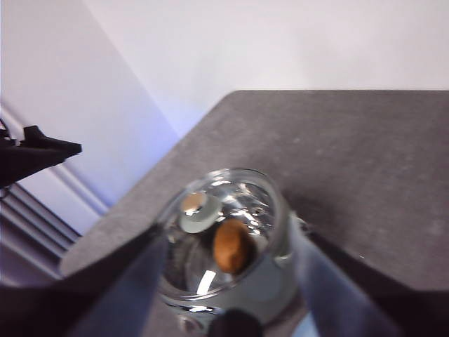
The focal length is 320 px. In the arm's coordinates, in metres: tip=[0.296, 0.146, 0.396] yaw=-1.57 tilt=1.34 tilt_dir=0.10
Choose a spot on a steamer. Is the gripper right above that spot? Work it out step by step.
Steamer: pixel (259, 288)
Where the gripper would land: below the picture
Gap right in the picture ≈ -0.066 m
Gap up in the picture ≈ 0.156 m
Picture right, in the arm's axes = (cos(yaw), sin(yaw)) = (cos(-1.57), sin(-1.57)) = (0.001, -1.000)
Picture up, in the arm's axes = (-sin(yaw), cos(yaw)) = (1.000, 0.001)
Move = gap right · picture right + gap up · picture up = -0.066 · (0.001, -1.000) + 0.156 · (1.000, 0.001) = (0.156, 0.066) m
Goal = tip + move = (0.296, 0.146) + (0.156, 0.066) = (0.452, 0.212) m
Distance to move = √(0.156² + 0.066²) = 0.169 m
Lined up (within 0.02 m)? 0.169 ≥ 0.02, so no
